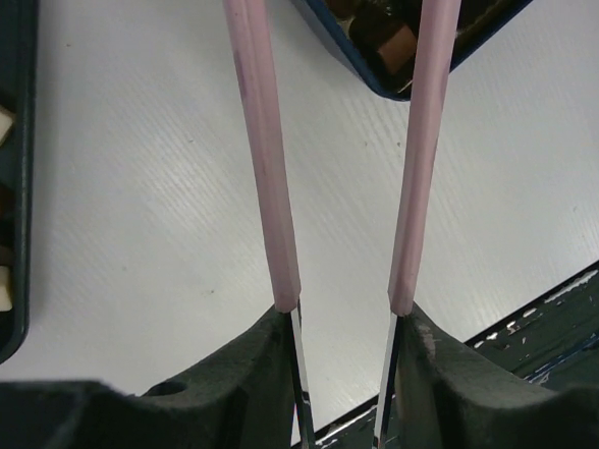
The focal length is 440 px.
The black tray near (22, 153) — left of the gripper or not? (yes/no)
Yes

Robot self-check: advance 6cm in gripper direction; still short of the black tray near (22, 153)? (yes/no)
Yes

